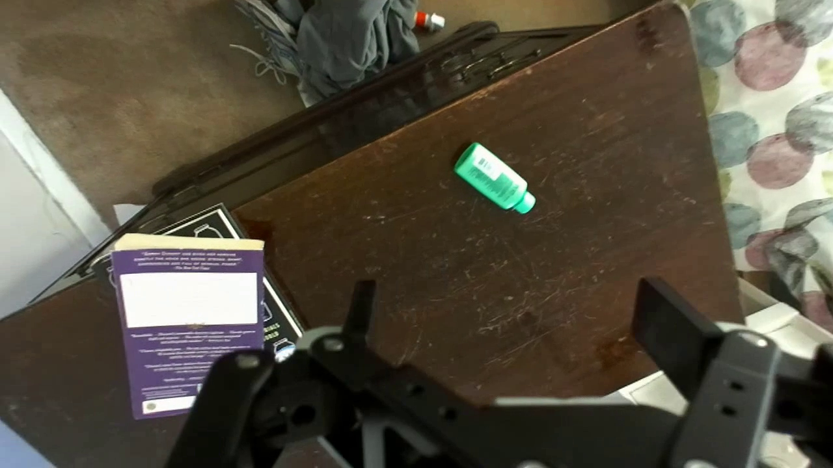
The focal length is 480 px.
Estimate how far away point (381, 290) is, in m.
0.571
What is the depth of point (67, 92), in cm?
120.6
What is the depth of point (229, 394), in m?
0.096
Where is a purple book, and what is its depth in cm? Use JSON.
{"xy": [170, 364], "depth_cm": 52.8}
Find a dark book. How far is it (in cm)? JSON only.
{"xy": [276, 318], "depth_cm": 54.6}
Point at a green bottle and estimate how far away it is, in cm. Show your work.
Position in the image: (491, 175)
Edges: (462, 154), (522, 202)
Size in the image = sqrt((522 - 462)**2 + (202 - 154)**2) = 77 px
Actual size ~ 8.8 cm
Depth = focal length * actual size / size in the image = 480 * 8.8 / 77 = 54.9 cm
